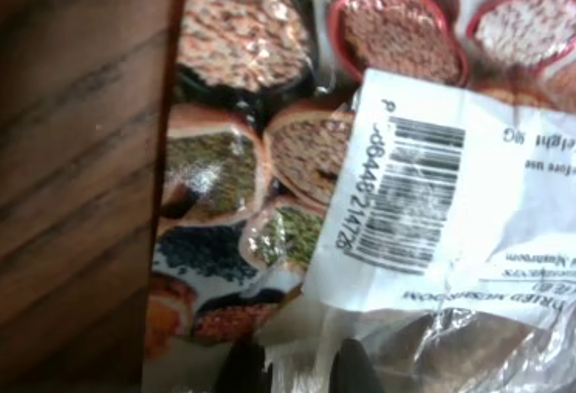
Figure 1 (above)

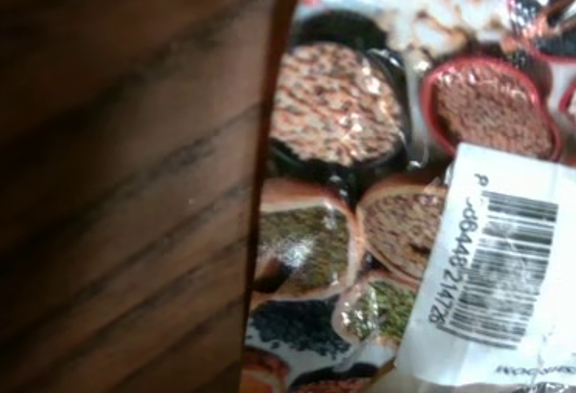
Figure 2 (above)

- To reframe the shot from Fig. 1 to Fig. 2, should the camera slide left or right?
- left
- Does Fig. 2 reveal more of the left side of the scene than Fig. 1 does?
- yes
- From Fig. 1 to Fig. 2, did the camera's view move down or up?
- up
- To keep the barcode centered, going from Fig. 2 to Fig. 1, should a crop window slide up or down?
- up
